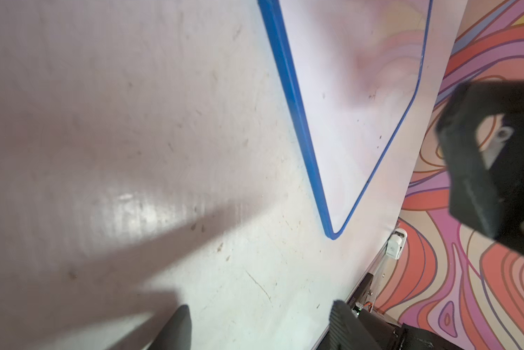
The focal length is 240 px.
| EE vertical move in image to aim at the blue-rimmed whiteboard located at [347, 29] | Up |
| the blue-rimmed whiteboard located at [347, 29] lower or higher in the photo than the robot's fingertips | Higher |
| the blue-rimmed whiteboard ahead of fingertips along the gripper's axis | 8.1 cm |
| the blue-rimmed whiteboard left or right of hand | Right |
